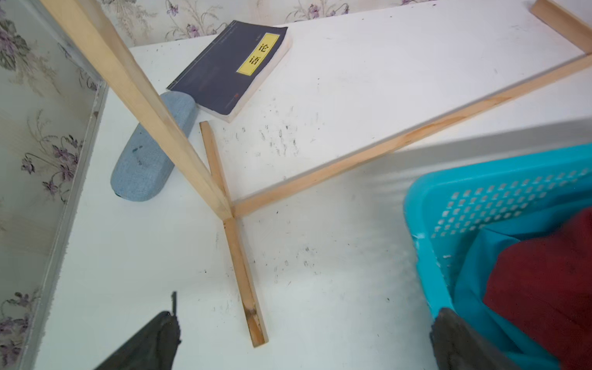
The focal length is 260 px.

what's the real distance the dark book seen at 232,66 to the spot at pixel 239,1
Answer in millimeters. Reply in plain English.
The distance separating the dark book seen at 232,66 and the spot at pixel 239,1 is roughly 137 millimetres.
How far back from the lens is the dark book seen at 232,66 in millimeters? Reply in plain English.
The z-distance from the camera to the dark book seen at 232,66 is 425 millimetres.
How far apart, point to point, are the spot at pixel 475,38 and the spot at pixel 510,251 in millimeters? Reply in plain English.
The segment joining the spot at pixel 475,38 and the spot at pixel 510,251 has a length of 368 millimetres.
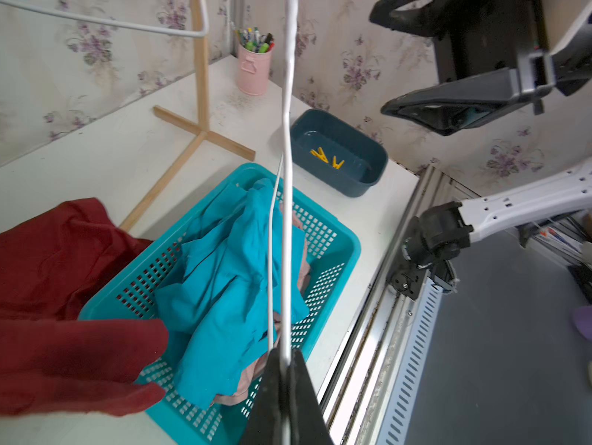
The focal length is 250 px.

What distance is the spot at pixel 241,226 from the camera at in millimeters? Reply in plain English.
The camera is separated from the spot at pixel 241,226 by 315 millimetres.
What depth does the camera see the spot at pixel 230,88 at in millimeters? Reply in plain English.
Seen from the camera, the spot at pixel 230,88 lies at a depth of 730 millimetres.
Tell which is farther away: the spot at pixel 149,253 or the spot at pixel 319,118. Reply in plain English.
Between the spot at pixel 149,253 and the spot at pixel 319,118, the more distant from the lens is the spot at pixel 319,118.
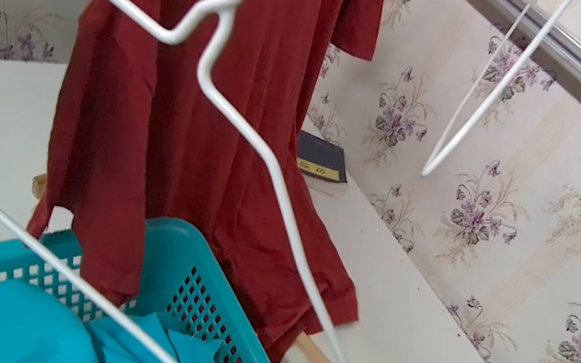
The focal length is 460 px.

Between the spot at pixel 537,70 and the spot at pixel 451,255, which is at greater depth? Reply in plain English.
Looking at the spot at pixel 537,70 and the spot at pixel 451,255, the one further back is the spot at pixel 451,255.
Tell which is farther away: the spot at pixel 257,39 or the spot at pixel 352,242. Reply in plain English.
Looking at the spot at pixel 257,39 and the spot at pixel 352,242, the one further back is the spot at pixel 352,242.
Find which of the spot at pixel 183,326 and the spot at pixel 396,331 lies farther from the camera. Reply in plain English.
Given the spot at pixel 183,326 and the spot at pixel 396,331, the farther one from the lens is the spot at pixel 396,331.
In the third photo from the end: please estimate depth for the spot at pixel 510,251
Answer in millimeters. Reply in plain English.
The z-distance from the camera to the spot at pixel 510,251 is 217 millimetres.
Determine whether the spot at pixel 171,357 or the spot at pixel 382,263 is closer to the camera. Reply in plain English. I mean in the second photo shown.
Comparing the spot at pixel 171,357 and the spot at pixel 382,263, the smaller distance from the camera belongs to the spot at pixel 171,357.
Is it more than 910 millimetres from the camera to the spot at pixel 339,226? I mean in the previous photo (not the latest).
No.
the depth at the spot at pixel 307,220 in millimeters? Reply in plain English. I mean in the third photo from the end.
From the look of it, the spot at pixel 307,220 is 315 millimetres from the camera.
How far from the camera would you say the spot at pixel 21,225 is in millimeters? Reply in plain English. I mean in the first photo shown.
From the look of it, the spot at pixel 21,225 is 353 millimetres from the camera.
